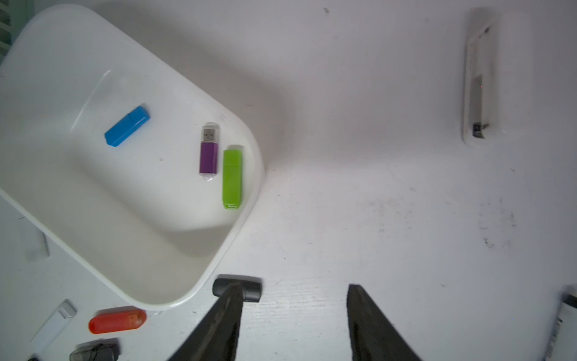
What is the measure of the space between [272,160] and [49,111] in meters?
0.267

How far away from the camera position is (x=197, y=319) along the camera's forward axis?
227 mm

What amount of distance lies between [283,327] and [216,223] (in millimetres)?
126

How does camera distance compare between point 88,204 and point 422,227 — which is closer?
point 422,227

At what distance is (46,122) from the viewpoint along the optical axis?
23.7cm

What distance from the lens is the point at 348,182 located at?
21.6cm

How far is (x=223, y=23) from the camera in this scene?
0.226m

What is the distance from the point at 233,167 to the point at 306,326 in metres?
0.175

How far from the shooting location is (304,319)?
0.218 meters

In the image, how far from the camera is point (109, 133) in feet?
0.736

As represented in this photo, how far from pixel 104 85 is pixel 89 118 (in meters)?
0.040

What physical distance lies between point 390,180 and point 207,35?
24.6 centimetres

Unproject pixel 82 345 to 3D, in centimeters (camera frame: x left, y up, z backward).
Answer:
(23.5, -17.5, -23.4)

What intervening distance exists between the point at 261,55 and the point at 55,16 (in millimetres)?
206

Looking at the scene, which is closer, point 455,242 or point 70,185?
point 455,242

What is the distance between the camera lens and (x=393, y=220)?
0.213 meters

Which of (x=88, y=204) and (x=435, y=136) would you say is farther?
(x=88, y=204)

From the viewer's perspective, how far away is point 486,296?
0.679 feet

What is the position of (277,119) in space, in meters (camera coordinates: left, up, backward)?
(0.012, 0.061, -0.220)

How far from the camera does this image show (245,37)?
0.734 feet

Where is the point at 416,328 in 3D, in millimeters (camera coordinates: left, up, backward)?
(-132, -141, -211)
